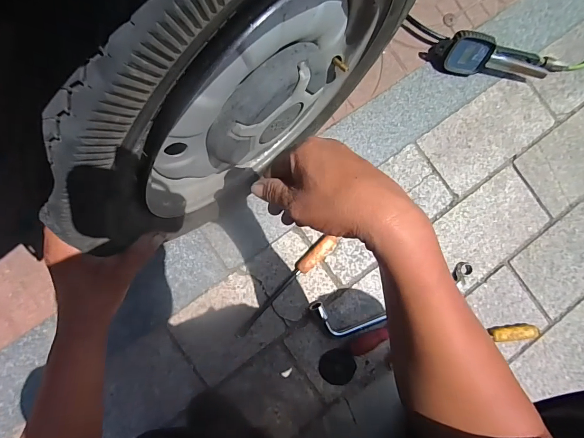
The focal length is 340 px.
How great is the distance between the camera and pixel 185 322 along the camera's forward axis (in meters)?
0.622

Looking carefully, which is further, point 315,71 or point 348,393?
point 348,393

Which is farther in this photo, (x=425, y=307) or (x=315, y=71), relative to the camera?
(x=315, y=71)

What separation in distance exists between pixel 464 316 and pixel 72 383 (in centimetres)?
36.8

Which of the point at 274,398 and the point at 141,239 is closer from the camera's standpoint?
the point at 141,239

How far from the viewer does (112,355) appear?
0.593 meters

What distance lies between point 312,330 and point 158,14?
586 millimetres

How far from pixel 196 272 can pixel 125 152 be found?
452 mm

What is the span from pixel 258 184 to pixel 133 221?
0.402 feet

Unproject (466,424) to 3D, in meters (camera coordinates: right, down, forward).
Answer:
(0.139, 0.165, 0.278)

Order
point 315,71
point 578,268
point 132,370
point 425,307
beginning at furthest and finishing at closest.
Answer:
point 578,268 > point 132,370 > point 315,71 > point 425,307

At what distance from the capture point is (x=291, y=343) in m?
0.641

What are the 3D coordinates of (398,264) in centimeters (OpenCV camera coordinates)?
(7.9, 3.4, 25.8)

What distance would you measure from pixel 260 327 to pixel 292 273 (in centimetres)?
11.6

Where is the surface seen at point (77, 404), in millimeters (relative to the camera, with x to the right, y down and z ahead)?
(-212, 182, 326)

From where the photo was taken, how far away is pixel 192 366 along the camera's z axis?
0.613 meters

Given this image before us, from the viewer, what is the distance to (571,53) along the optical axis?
0.783 metres

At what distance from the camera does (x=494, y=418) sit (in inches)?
10.74

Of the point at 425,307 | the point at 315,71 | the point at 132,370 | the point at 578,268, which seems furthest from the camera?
the point at 578,268

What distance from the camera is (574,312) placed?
0.722m

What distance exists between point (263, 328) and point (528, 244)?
0.570 meters

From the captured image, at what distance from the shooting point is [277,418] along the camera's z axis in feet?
2.052

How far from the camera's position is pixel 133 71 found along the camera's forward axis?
0.168 meters
